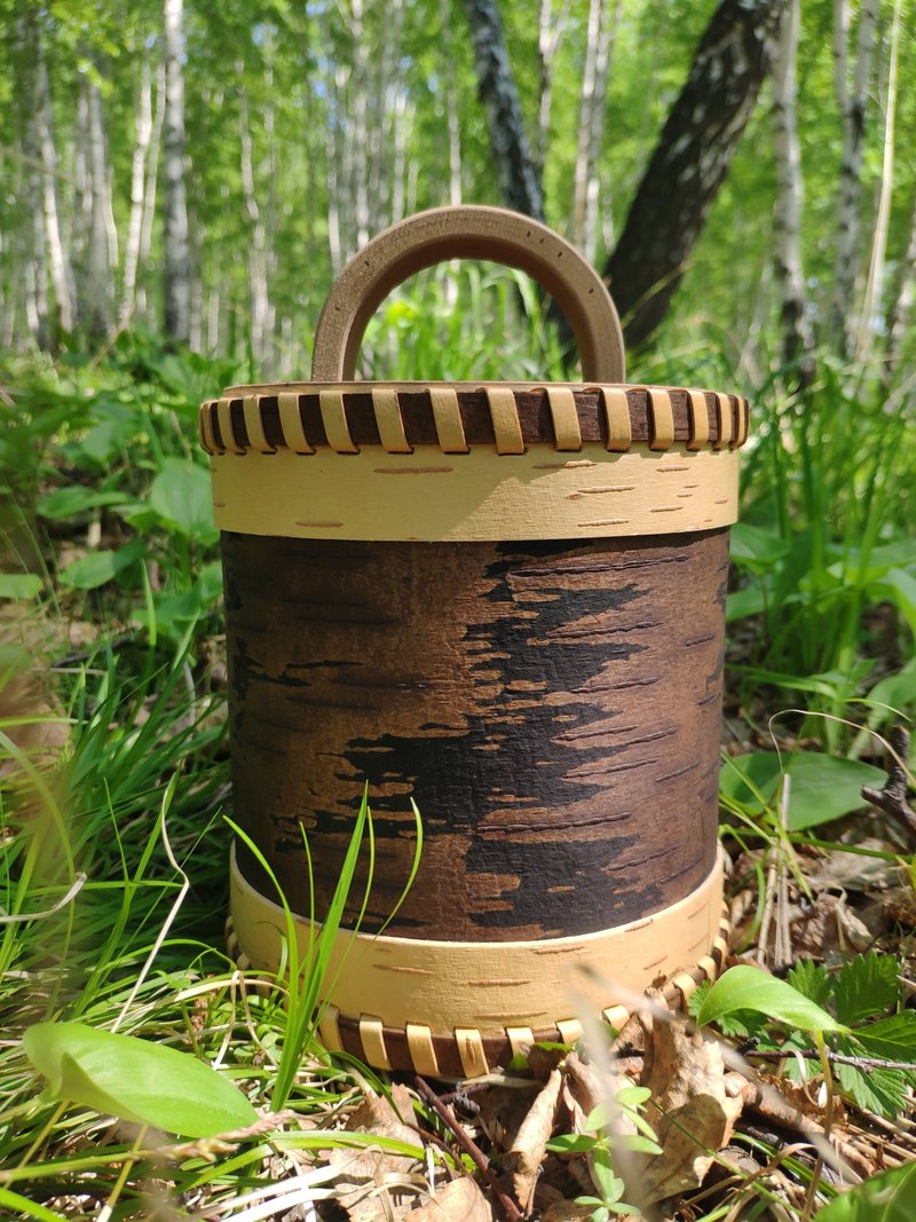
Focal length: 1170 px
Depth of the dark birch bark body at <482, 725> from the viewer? I'd say 303 mm.
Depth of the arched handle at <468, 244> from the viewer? I'd say 353 mm.
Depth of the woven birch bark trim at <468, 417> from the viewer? I'd say 287 mm.
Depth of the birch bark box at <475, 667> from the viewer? I'd say 301 mm.
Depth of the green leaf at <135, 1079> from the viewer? I'd say 228 mm.
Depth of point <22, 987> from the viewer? I'd say 301 mm.
